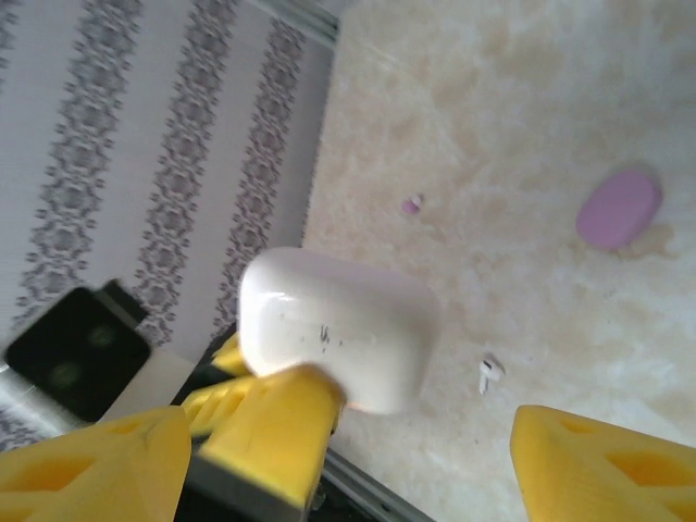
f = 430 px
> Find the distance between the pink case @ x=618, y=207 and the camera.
30.9 cm
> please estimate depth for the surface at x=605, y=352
32.1 cm
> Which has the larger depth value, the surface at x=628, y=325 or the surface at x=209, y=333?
the surface at x=209, y=333
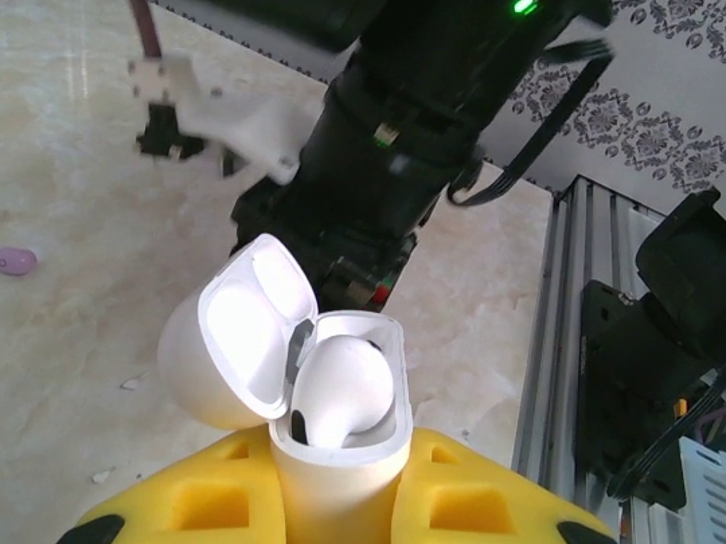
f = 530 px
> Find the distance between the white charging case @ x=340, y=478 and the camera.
7.0 cm
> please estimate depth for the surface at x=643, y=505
33.4 cm
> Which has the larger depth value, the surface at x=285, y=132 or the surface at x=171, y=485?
the surface at x=285, y=132
